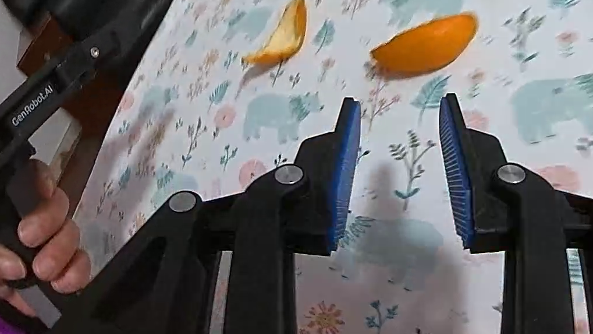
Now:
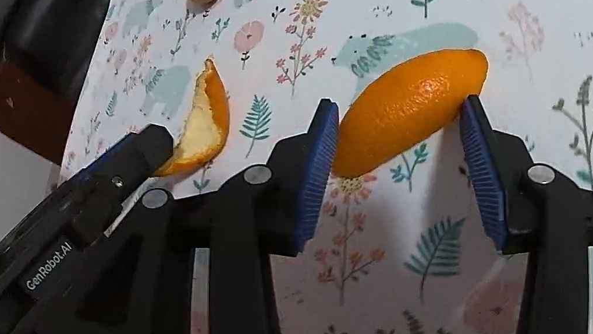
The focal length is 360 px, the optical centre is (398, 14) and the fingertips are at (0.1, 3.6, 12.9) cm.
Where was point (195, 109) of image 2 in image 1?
[279, 28]
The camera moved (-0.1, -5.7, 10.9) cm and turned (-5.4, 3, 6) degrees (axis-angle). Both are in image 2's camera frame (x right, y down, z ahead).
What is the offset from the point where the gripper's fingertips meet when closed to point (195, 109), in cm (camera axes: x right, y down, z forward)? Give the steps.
Match in image 1: (279, 28)
Lens distortion: too large to triangulate
Depth by eye ~ 16.7 cm
Right of the camera ~ -11.0 cm
Down from the camera ~ 5.2 cm
From the fingertips = (right, down, depth) - fingertips = (-11.0, 5.2, 16.7) - (0.1, 3.6, 12.9) = (-11.1, 1.6, 3.8) cm
If I closed now, would that point be between the fingertips? no
